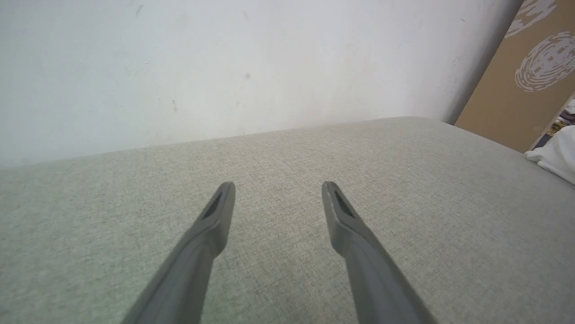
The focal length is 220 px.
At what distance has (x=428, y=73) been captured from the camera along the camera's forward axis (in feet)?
2.319

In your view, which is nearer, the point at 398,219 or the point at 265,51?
the point at 398,219

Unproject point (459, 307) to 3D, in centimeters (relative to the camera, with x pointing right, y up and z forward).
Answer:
(9.3, -7.4, 11.2)

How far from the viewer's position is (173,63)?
0.347 metres

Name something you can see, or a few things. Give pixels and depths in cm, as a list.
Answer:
- white wall (224, 67): 39.0 cm

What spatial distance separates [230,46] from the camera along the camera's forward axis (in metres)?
0.375

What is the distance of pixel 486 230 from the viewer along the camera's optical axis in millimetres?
167

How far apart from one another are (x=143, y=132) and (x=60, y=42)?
157 mm

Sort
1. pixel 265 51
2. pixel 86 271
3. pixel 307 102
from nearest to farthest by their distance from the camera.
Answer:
1. pixel 86 271
2. pixel 265 51
3. pixel 307 102

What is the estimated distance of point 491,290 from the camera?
0.122 meters

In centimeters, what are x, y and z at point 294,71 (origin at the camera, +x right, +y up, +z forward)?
(1.7, 21.1, 46.2)

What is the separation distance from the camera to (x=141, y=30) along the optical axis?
0.304 meters

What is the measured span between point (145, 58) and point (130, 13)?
59 millimetres

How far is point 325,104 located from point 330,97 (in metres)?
0.022

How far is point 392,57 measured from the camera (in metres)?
0.586

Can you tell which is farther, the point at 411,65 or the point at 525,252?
the point at 411,65

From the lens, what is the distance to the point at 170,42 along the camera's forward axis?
12.95 inches
